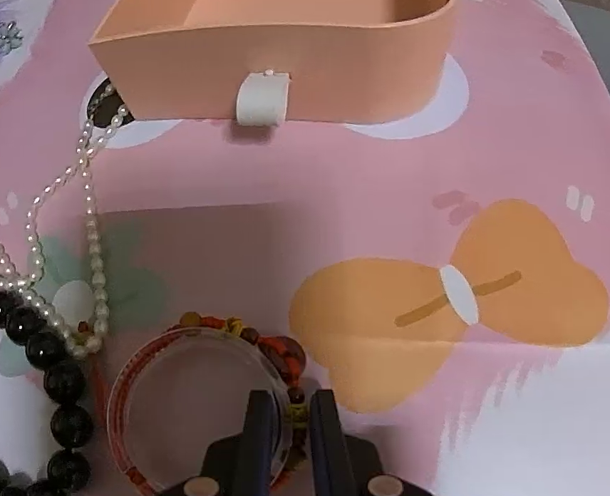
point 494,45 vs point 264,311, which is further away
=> point 494,45
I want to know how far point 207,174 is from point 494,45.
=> 148mm
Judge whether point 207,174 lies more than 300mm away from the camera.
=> no
